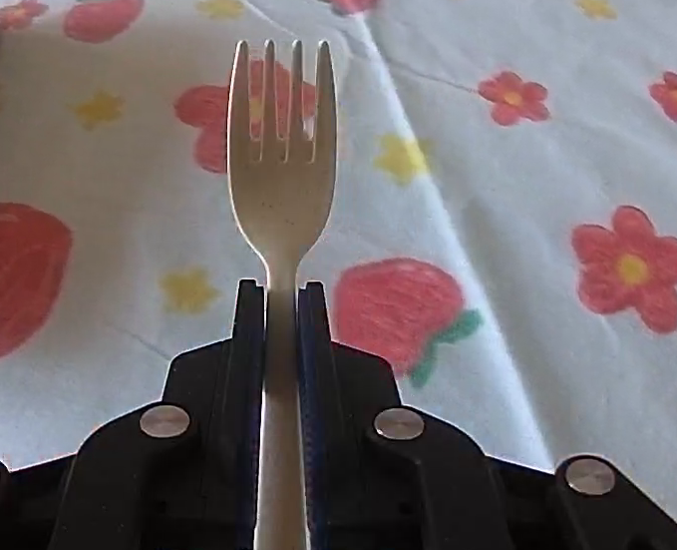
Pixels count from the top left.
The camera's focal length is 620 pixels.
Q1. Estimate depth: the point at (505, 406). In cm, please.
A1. Its depth is about 21 cm.

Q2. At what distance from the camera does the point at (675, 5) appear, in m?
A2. 0.31 m from the camera.

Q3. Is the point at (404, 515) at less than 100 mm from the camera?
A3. yes

